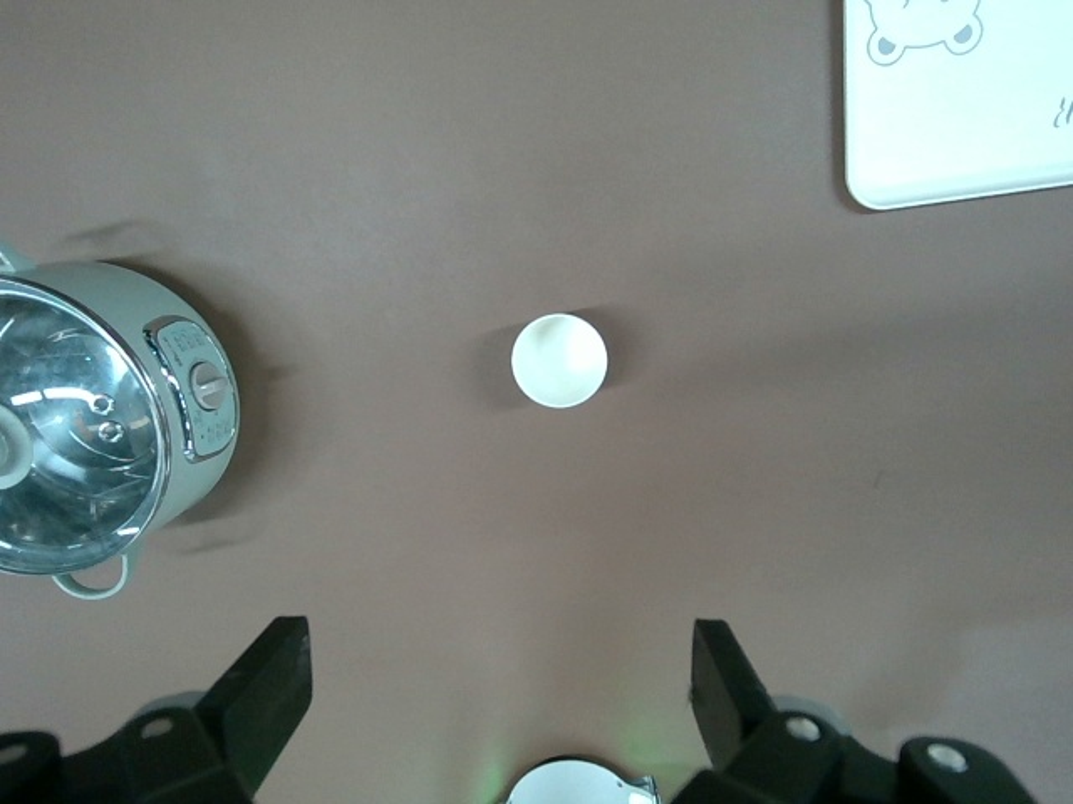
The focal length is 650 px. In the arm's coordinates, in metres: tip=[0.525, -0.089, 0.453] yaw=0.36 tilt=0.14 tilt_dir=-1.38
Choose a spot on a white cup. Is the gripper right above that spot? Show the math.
White cup: at (560, 352)
Spot straight below the gripper: (540, 373)
Error right in the picture: about 0.018 m
Error up in the picture: about 0.017 m
Picture right, in the arm's axes = (cos(yaw), sin(yaw)) = (cos(0.36), sin(0.36)) = (0.936, 0.352)
Picture up, in the arm's axes = (-sin(yaw), cos(yaw)) = (-0.352, 0.936)
Move = error right * picture right + error up * picture up = 0.018 * (0.936, 0.352) + 0.017 * (-0.352, 0.936) = (0.011, 0.022) m
Goal = tip + move = (0.525, -0.089) + (0.011, 0.022) = (0.536, -0.067) m
Distance to move = sqrt(0.011^2 + 0.022^2) = 0.025 m
Lined up (within 0.02 m)? 0.025 >= 0.02, so no
